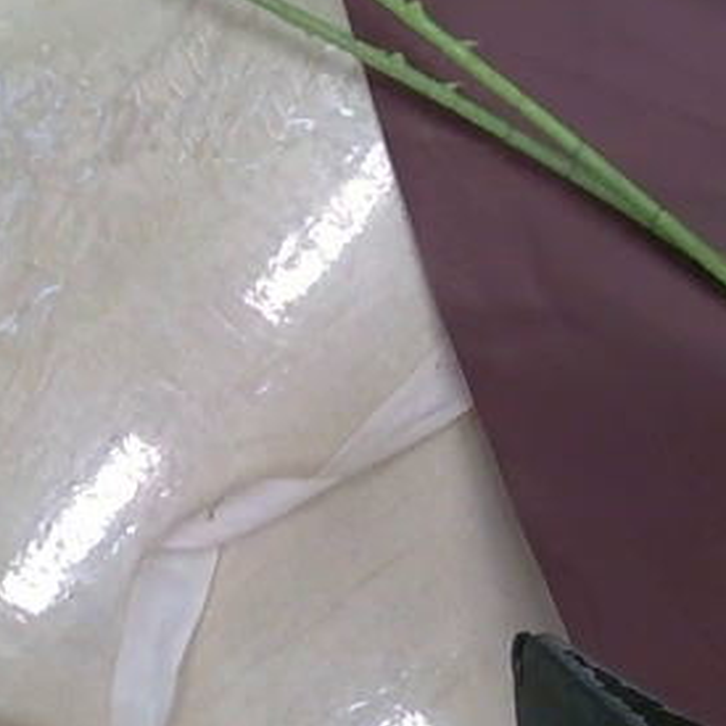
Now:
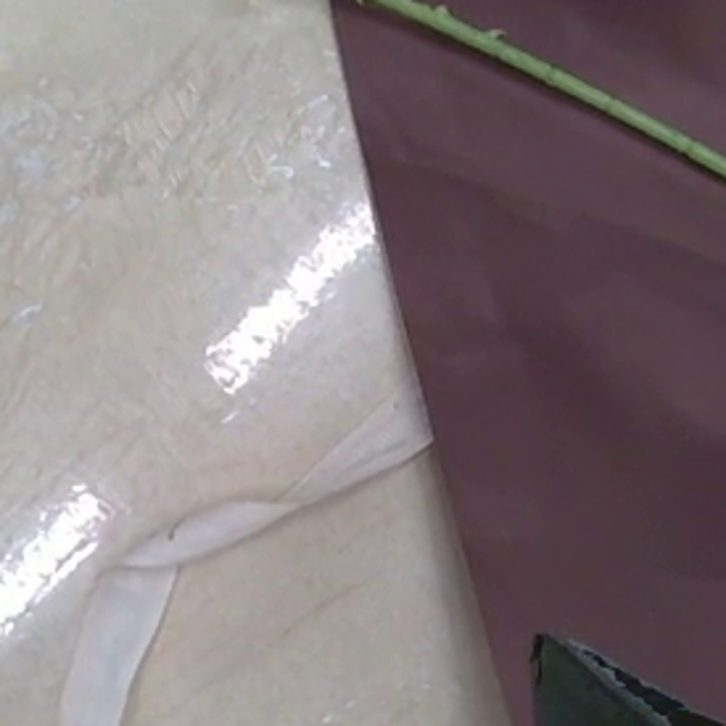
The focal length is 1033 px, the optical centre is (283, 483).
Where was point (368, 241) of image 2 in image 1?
[395, 196]
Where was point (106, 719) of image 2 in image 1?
[158, 701]
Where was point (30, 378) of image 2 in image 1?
[56, 361]
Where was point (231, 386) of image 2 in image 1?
[262, 355]
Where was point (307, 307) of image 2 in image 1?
[337, 266]
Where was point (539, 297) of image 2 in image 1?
[583, 239]
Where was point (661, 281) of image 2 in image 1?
[714, 213]
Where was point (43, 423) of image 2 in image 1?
[73, 406]
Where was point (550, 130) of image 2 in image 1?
[587, 57]
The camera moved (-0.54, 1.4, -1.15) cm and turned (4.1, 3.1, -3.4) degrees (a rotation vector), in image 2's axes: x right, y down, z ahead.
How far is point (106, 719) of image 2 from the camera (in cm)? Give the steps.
In image 1: (158, 701)
Lens distortion: small
With the camera's turn undone = (158, 701) rotated by (-4.1, -3.1, 3.4) degrees = (83, 772)
Disparity in y = 772 - 719 = 53 px
Pixels from centre = 772 - 483 = 289 px
Depth = (focal length * move down - pixels from centre * move ahead) / disparity = (1033 * 1.4 - 289 * (-1.15)) / 53 = (1446.2 - (-332.35)) / 53 = 1778.55 / 53 = 33.6 cm
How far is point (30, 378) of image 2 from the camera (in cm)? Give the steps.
In image 1: (56, 361)
Lens distortion: small
With the camera's turn undone = (56, 361) rotated by (-4.1, -3.1, 3.4) degrees = (4, 419)
Disparity in y = 419 - 378 = 41 px
Pixels from centre = 419 - 483 = -64 px
Depth = (focal length * move down - pixels from centre * move ahead) / disparity = (1033 * 1.4 - (-64) * (-1.15)) / 41 = (1446.2 - 73.6) / 41 = 1372.6 / 41 = 33.5 cm
